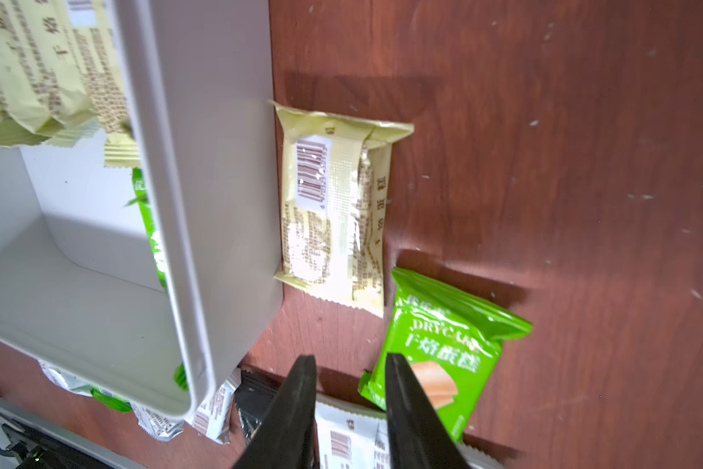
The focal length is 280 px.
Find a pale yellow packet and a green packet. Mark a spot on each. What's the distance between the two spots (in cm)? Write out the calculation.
Pale yellow packet: pixel (334, 213), depth ≈ 10.7 cm
Green packet: pixel (443, 344), depth ≈ 11.3 cm
Gap in the image plane ≈ 6.5 cm
Depth gap = 11.3 - 10.7 = 0.6 cm
Distance = √(gap in the image plane² + depth gap²) = √(6.5² + 0.6²) = 6.5 cm
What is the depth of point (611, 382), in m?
0.113
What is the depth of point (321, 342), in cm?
15.4
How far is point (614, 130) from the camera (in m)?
0.087
